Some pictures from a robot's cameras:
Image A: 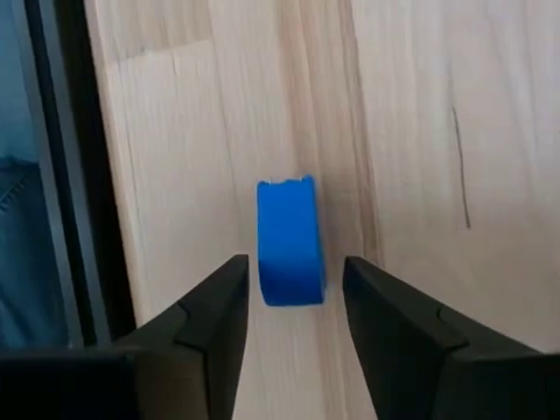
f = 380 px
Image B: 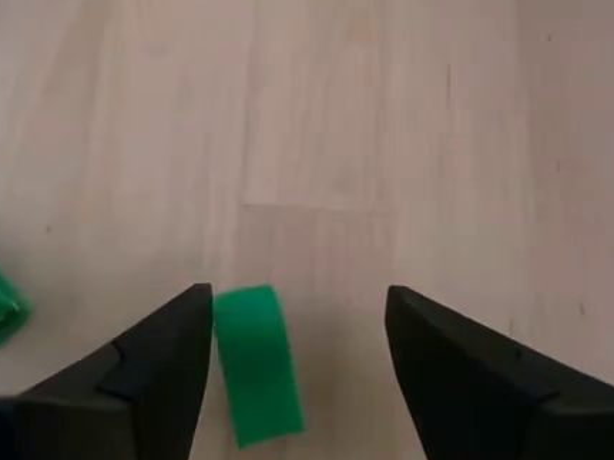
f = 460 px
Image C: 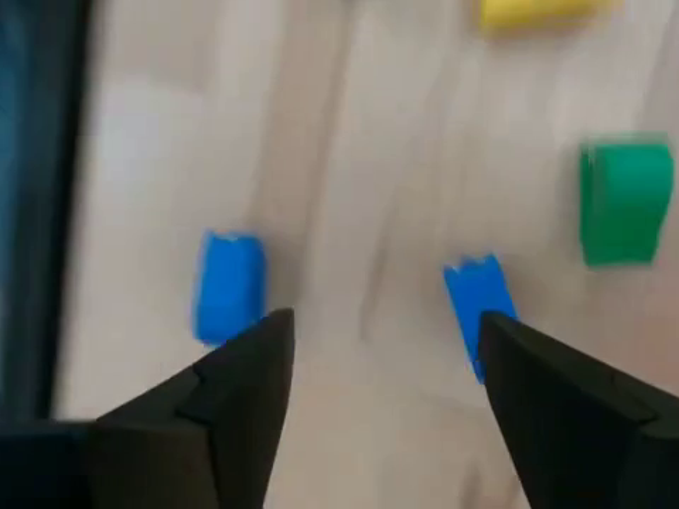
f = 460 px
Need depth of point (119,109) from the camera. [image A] 136 mm
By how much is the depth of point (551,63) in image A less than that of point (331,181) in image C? 51 mm
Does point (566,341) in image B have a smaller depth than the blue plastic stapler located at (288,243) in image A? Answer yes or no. no
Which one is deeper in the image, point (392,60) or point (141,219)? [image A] point (141,219)
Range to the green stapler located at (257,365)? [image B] 111 mm
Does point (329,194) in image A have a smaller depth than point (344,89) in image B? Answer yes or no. yes
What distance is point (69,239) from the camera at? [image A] 139 mm
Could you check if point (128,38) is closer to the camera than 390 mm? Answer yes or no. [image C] yes
